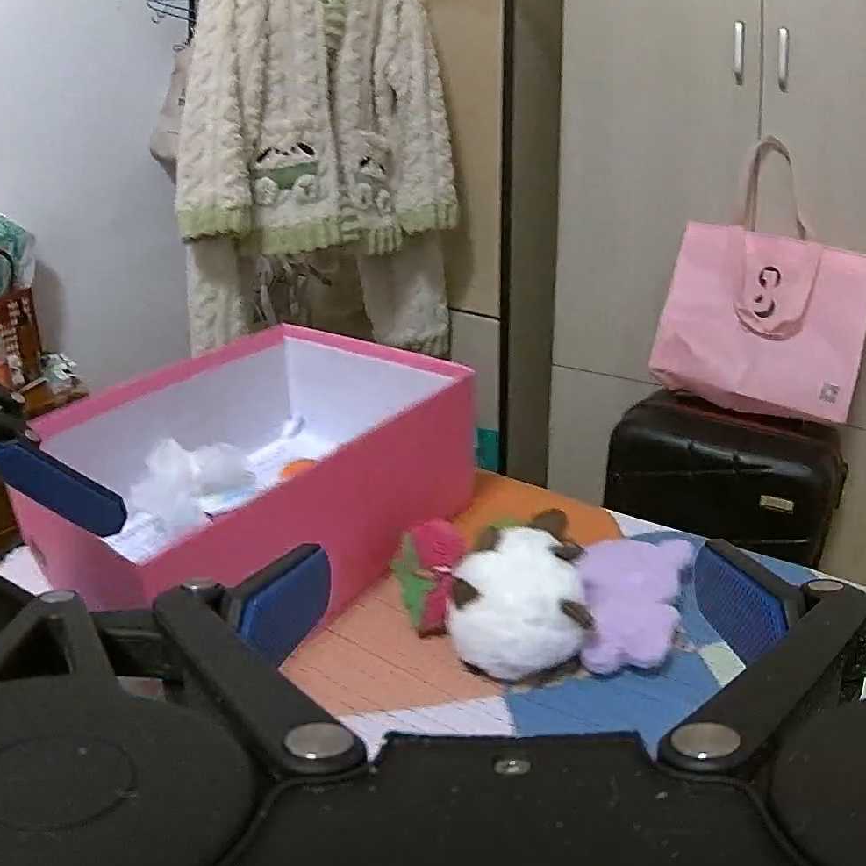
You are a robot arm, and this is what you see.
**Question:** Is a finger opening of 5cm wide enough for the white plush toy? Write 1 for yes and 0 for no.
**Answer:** 0

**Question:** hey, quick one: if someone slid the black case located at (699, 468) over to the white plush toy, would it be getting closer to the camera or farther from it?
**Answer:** closer

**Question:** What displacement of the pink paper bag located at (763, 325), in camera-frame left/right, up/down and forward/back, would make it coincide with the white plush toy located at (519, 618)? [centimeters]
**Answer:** 37.4cm to the left; 22.8cm down; 60.3cm back

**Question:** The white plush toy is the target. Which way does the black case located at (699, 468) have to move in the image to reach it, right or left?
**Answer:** left

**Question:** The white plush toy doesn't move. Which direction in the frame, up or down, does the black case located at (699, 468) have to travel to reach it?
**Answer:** down

